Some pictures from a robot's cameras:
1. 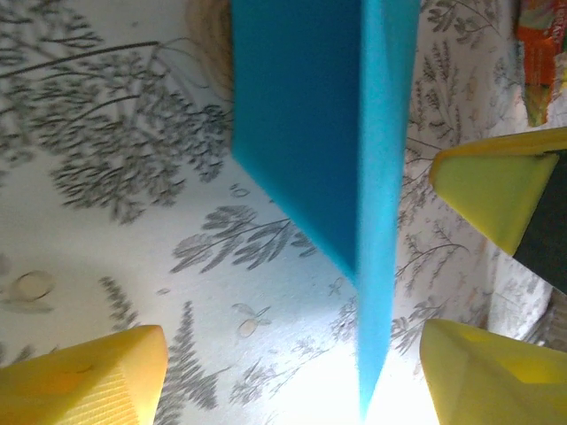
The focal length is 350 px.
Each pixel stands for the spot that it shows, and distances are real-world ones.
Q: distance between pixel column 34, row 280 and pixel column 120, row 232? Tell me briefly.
Approximately 22 millimetres.
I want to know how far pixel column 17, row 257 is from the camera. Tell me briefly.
I'd say 80 millimetres.
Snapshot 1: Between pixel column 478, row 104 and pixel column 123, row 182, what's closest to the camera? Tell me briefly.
Pixel column 123, row 182, it seems.
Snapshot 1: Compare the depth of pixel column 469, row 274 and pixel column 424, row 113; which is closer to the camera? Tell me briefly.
It's pixel column 424, row 113.
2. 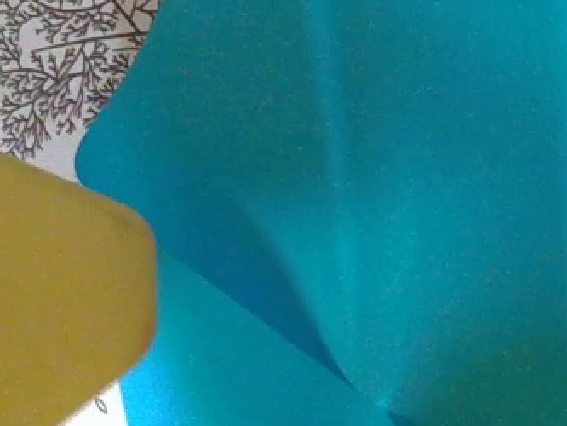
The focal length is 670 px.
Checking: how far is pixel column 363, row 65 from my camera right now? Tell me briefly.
Somewhere near 100 millimetres.
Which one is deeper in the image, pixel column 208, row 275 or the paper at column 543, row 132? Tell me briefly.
It would be pixel column 208, row 275.
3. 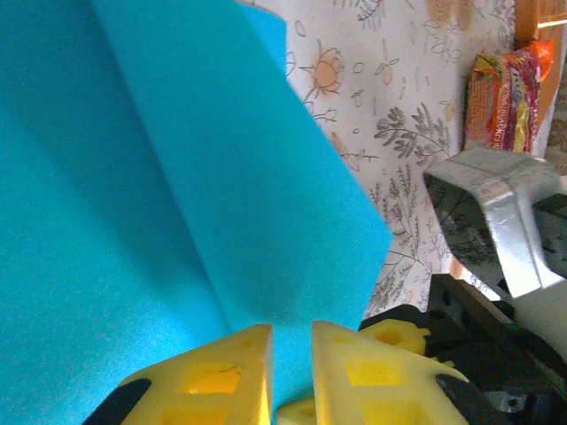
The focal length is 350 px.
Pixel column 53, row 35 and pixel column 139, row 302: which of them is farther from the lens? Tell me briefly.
Pixel column 139, row 302 is more distant.
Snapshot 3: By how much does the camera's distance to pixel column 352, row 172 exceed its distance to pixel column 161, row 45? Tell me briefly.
83 millimetres, approximately.
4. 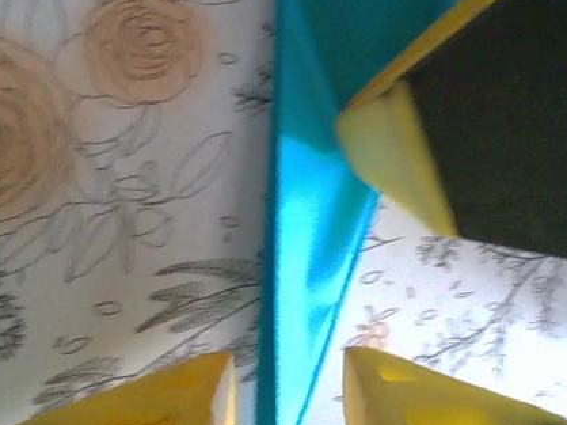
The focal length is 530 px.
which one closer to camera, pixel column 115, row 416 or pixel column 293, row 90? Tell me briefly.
pixel column 115, row 416
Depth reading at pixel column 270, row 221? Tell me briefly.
Estimated at 135 millimetres.
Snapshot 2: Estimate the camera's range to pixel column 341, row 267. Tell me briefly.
100 millimetres, roughly.
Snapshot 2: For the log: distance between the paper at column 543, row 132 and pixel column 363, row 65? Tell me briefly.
Straight line: 29 millimetres.
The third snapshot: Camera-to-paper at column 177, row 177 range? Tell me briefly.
I'd estimate 95 millimetres.
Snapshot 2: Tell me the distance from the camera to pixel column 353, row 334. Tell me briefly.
It's 98 millimetres away.
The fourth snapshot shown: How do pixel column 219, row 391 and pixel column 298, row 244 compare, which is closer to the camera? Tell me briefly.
It's pixel column 219, row 391.
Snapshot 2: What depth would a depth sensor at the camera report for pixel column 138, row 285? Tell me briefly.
Around 70 millimetres.
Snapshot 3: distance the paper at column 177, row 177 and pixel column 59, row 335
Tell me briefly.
Straight line: 49 millimetres.
